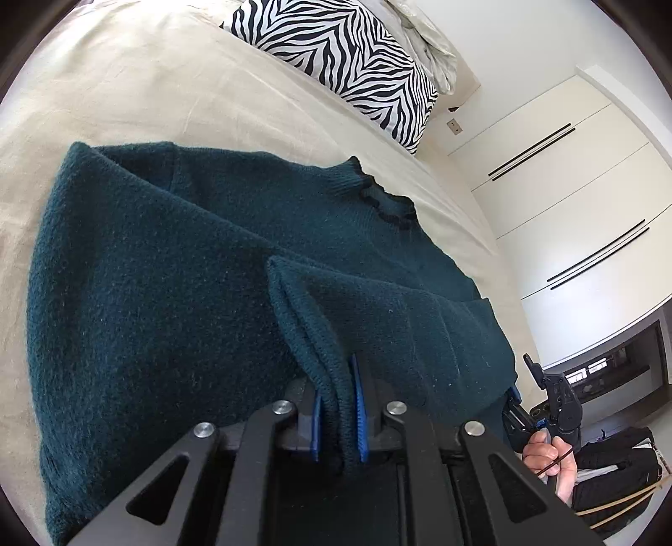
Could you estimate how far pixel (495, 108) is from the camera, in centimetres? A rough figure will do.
147 centimetres
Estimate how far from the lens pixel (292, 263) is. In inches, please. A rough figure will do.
5 inches
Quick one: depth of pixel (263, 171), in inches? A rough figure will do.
6 inches
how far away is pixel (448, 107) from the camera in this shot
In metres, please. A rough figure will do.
1.50 metres
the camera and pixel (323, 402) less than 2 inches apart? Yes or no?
no
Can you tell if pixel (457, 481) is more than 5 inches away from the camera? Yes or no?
no
